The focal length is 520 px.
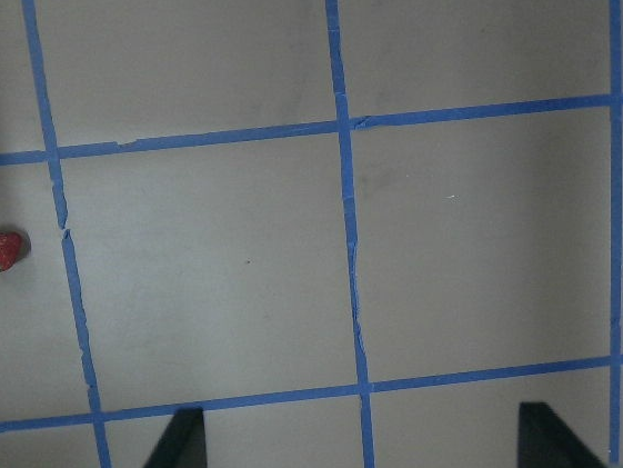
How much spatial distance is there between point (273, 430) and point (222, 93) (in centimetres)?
30.5

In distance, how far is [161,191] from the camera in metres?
0.440

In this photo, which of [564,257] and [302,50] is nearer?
[302,50]

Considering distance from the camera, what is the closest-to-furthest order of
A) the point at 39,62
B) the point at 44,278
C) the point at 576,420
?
the point at 39,62
the point at 44,278
the point at 576,420

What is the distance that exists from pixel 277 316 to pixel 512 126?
264 mm

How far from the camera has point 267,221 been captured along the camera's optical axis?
447 millimetres

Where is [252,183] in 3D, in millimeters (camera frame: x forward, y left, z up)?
(442, 50, 43)

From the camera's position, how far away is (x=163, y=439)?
0.419 feet

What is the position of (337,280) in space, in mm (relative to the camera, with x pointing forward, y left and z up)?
(458, -23, -41)

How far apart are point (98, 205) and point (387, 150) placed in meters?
0.250

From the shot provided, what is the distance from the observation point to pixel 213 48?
422 millimetres

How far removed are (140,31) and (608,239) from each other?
44.1 cm

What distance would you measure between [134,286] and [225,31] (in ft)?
0.751

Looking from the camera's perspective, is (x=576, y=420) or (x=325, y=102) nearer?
(x=325, y=102)

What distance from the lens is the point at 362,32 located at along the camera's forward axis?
42.4cm

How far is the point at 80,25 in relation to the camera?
416 millimetres

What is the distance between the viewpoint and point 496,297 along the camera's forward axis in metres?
0.466

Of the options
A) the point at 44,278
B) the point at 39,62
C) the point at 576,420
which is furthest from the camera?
the point at 576,420

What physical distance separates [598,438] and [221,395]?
0.363m

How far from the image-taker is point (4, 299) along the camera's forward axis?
450 millimetres

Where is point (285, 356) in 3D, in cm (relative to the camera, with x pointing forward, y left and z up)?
(46.9, 2.3, -11.1)

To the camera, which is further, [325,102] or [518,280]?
[518,280]

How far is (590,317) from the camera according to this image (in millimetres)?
472
